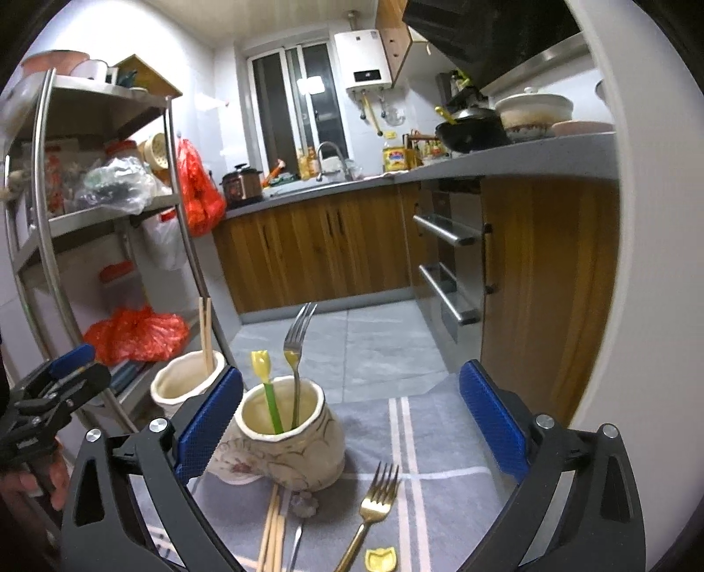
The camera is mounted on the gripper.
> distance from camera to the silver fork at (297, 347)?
237 mm
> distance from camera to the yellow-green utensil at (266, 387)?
232 mm
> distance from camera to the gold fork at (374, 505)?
186 mm
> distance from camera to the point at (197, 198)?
1260 mm
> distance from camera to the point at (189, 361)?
238 mm
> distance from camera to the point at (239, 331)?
1741 mm
